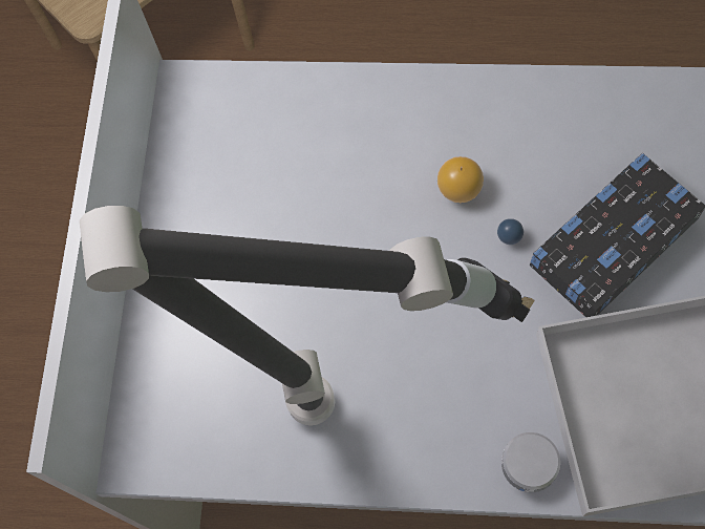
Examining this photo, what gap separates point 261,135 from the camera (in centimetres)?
176.5

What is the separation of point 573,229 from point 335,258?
0.695m

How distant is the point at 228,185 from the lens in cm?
173.3

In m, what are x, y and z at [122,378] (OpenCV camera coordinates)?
(-0.368, 0.182, 1.616)

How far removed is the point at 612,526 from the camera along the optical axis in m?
2.231

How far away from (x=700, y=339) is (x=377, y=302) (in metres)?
0.510

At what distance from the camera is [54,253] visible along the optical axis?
2558mm

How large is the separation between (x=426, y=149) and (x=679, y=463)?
2.139ft

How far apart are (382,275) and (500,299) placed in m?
0.213

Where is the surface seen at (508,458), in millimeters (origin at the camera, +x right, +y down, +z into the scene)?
(231, 287, 1498)

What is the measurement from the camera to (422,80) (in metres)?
1.787

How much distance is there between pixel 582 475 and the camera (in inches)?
59.59

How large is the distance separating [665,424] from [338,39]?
5.139 ft

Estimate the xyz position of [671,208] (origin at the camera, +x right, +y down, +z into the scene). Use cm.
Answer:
(50.8, -8.9, 161.1)

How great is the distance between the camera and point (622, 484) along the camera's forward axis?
1.506m

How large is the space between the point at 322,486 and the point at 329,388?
147 mm

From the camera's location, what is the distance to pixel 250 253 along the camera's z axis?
0.978 m

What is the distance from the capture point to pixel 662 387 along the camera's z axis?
1556 mm
